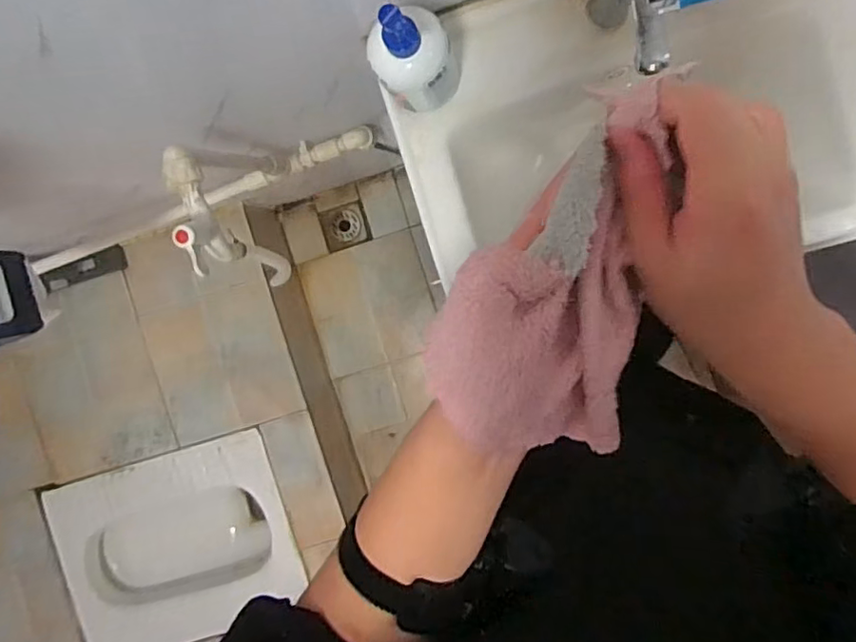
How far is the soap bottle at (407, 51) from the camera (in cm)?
54.8
